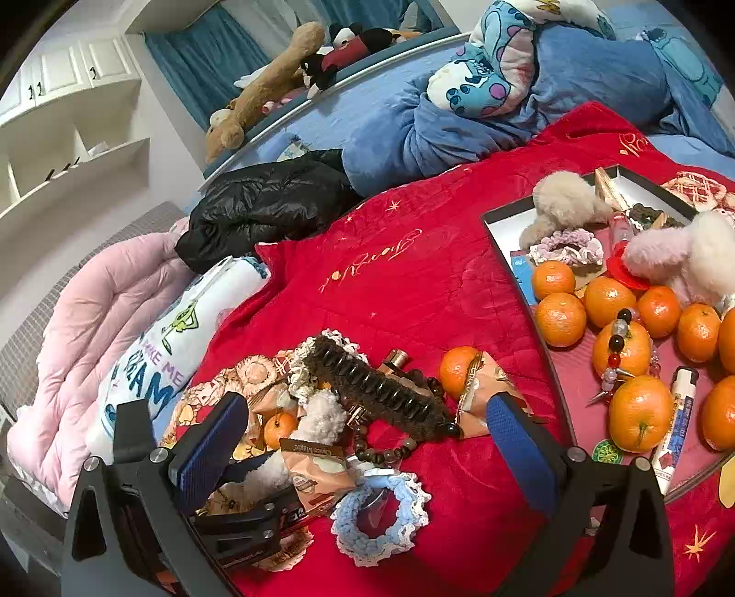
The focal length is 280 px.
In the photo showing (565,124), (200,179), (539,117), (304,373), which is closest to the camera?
(304,373)

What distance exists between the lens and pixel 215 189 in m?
0.76

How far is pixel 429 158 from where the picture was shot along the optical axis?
0.59 meters

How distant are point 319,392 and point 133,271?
110.0 centimetres

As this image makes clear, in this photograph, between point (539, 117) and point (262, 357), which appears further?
point (539, 117)

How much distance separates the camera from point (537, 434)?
0.07 metres

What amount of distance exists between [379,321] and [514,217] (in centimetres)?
19.8

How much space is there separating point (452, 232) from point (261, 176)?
670 mm

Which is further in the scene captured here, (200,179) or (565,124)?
(200,179)

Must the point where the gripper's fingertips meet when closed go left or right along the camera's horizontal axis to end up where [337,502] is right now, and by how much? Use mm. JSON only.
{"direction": "left", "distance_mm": 20}

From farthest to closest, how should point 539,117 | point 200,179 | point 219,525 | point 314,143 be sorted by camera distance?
1. point 200,179
2. point 314,143
3. point 539,117
4. point 219,525

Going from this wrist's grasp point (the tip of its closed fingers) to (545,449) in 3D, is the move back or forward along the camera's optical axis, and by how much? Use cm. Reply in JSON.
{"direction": "back", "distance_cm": 6.4}

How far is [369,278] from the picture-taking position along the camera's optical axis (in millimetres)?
403

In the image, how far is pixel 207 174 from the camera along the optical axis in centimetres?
123.4

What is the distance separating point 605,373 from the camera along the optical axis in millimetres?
110

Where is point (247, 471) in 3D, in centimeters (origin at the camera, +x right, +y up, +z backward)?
(-9.3, -12.5, -18.2)

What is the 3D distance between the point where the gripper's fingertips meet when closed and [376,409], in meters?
0.07

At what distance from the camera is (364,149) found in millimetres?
644

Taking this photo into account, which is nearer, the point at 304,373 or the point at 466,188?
the point at 304,373

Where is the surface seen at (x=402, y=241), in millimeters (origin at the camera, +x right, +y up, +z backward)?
(59, 115, -451)

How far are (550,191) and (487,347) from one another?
163 mm

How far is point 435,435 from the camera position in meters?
0.17

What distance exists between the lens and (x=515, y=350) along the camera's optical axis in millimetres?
195

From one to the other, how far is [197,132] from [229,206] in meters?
1.07

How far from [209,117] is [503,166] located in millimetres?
1760

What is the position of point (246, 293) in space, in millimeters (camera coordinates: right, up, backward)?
(-241, 38, -534)

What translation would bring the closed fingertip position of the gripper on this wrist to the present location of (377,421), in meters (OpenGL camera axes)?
(0.008, -0.050, -0.082)
